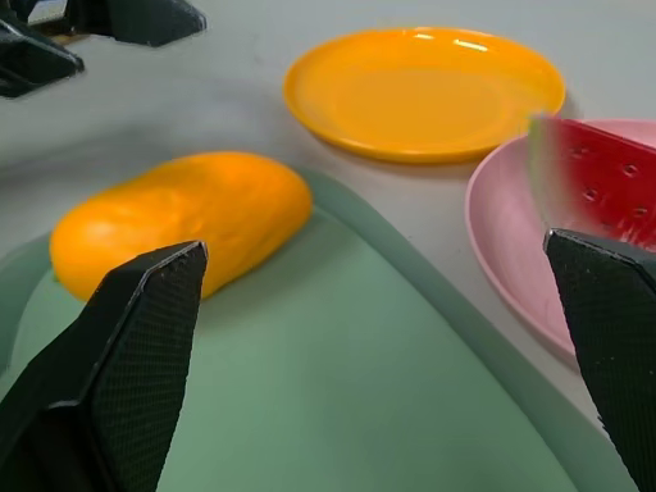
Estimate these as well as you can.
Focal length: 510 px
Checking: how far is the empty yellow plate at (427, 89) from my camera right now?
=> Its depth is about 0.371 m.
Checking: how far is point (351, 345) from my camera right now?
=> Its depth is about 0.208 m.
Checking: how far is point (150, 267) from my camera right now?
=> Its depth is about 0.080 m.
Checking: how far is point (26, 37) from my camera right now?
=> Its depth is about 0.149 m.
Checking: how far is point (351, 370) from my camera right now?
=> Its depth is about 0.200 m.
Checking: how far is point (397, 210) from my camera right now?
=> Its depth is about 0.269 m.
